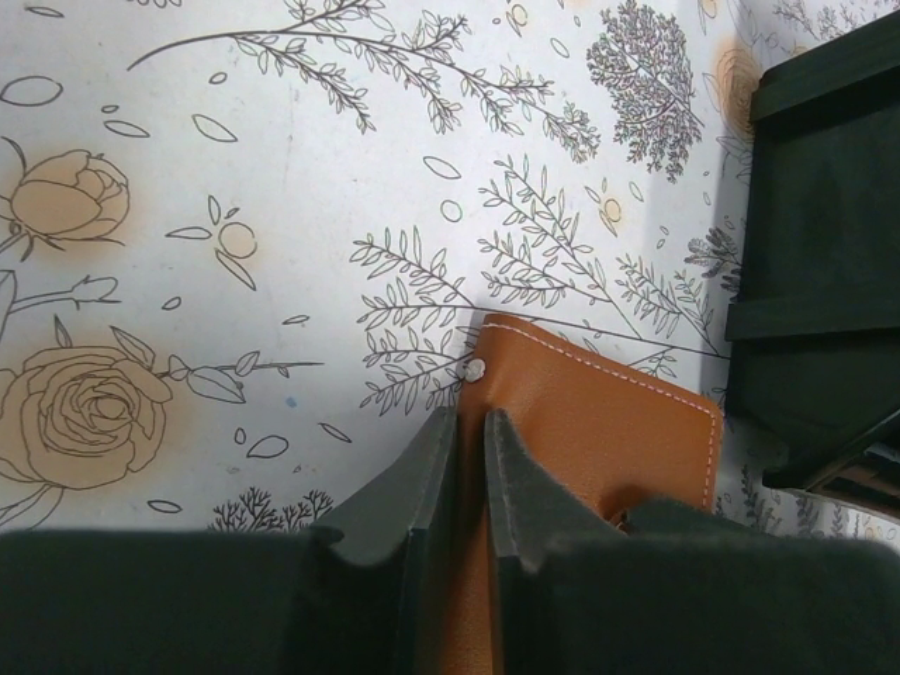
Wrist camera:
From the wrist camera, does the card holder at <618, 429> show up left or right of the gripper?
Pretty sure it's right.
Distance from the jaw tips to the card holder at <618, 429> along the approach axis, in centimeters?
0.6 cm along the approach axis.
